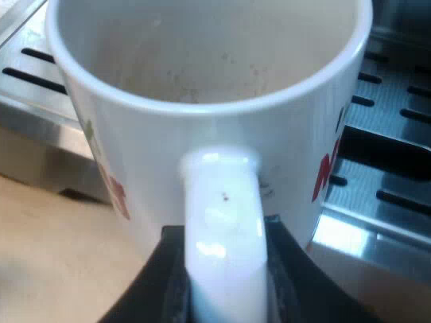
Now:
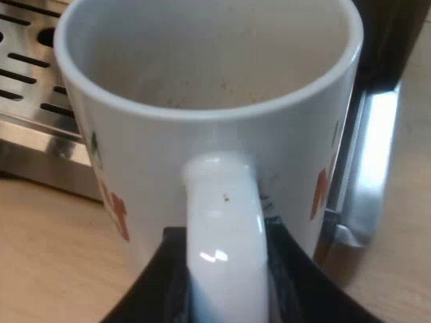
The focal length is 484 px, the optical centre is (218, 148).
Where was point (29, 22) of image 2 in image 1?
hidden
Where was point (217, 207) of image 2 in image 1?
moved
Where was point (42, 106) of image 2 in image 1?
hidden
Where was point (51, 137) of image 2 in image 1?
hidden
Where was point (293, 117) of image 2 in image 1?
moved
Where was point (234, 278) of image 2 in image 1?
moved
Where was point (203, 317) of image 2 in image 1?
moved
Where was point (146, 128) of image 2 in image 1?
moved
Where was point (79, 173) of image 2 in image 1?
hidden
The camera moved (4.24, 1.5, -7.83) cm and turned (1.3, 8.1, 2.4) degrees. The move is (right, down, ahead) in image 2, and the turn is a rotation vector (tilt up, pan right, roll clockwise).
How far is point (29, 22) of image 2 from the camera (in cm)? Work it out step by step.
Same point in image 1: hidden, so can't triangulate
Depth ≈ 34.7 cm
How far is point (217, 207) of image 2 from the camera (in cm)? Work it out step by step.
Same point in image 1: it moved, so can't triangulate
Depth ≈ 10.1 cm
